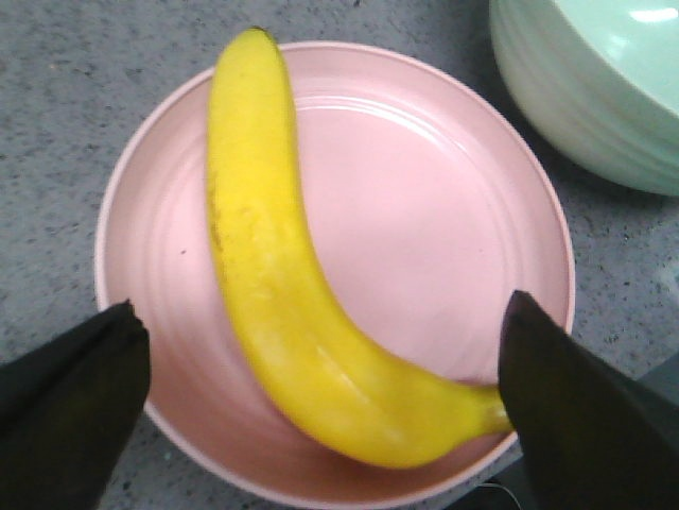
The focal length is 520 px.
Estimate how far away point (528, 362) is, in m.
0.10
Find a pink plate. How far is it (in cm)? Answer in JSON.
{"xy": [435, 211], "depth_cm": 24.7}
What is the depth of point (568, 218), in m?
0.26
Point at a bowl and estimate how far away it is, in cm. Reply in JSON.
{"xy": [590, 71], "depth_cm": 18.3}
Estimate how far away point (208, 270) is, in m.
0.22
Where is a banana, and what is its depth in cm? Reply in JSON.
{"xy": [376, 408], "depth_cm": 17.0}
